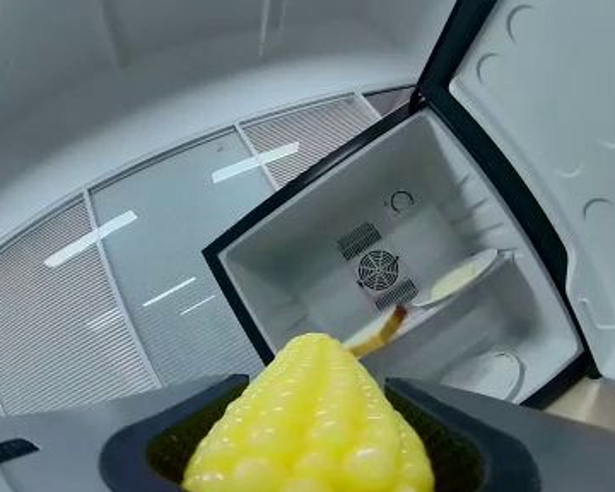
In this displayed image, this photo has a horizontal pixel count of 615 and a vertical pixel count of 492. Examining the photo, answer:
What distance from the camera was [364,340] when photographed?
13.36 inches

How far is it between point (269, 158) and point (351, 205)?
1.36 m

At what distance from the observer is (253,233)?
0.37 m

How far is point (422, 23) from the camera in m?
2.05

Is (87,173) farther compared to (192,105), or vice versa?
(192,105)

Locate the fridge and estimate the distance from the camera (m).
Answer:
(390, 260), 0.507 m

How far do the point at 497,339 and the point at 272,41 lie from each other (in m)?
2.93

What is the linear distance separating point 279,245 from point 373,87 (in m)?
2.38

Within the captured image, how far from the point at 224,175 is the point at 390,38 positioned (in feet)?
8.54

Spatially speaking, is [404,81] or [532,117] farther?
[404,81]

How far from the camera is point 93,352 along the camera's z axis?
1.11 m

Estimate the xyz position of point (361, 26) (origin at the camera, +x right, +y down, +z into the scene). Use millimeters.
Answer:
(630, -2666, 2560)

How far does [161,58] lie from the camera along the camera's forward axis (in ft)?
6.22

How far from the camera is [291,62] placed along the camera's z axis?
212.3cm

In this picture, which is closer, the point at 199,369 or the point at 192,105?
the point at 199,369

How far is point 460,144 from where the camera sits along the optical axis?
29.6 cm

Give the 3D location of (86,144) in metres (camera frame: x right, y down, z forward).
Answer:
(-1.629, -0.758, 1.510)

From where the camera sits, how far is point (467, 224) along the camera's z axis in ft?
1.33
